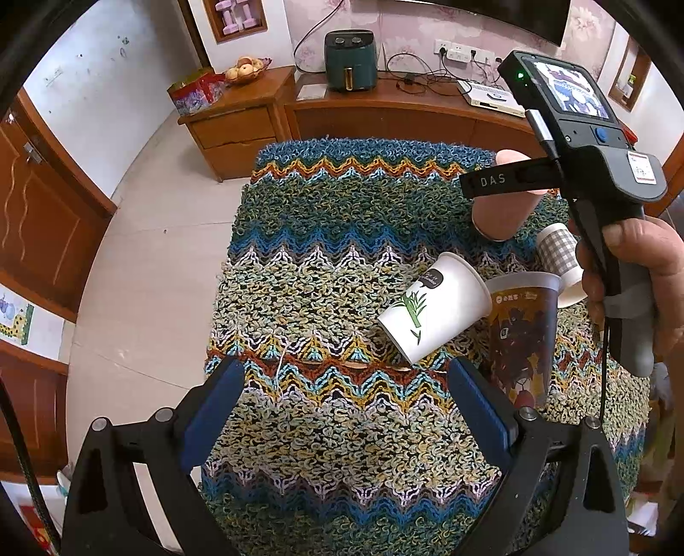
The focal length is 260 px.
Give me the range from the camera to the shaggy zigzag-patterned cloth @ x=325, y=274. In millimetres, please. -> 281 millimetres
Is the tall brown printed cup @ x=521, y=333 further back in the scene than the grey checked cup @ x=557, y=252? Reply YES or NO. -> NO
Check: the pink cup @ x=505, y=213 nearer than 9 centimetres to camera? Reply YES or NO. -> NO
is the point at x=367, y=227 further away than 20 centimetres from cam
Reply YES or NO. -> YES
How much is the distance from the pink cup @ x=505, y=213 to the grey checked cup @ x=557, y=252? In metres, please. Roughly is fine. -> 0.08 metres
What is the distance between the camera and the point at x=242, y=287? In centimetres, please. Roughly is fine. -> 28 centimetres
